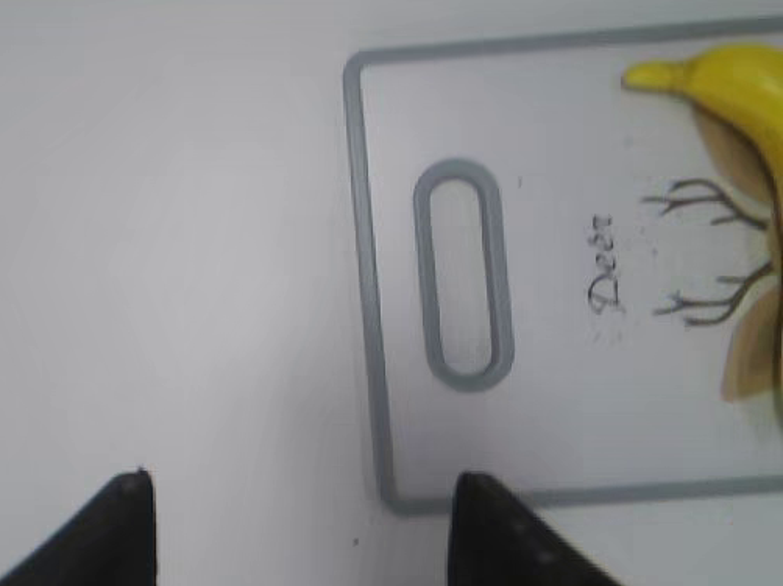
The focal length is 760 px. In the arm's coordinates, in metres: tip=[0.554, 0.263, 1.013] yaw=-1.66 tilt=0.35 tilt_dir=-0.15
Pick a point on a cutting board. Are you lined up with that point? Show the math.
Cutting board: pixel (524, 256)
Spot straight below the gripper: (283, 390)
Offset right in the picture ≈ 0.111 m
Offset up in the picture ≈ 0.064 m
Picture right, in the arm's axes = (cos(yaw), sin(yaw)) = (cos(-1.66), sin(-1.66)) = (-0.089, -0.996)
Picture up, in the arm's axes = (-sin(yaw), cos(yaw)) = (0.996, -0.089)
Move = offset right × picture right + offset up × picture up = 0.111 × (-0.089, -0.996) + 0.064 × (0.996, -0.089) = (0.054, -0.116) m
Target = tip + move = (0.554, 0.263) + (0.054, -0.116) = (0.608, 0.147) m
Length of the move = √(0.054² + (-0.116)²) = 0.128 m
Lined up (within 0.02 m)? 0.128 ≥ 0.02, so no
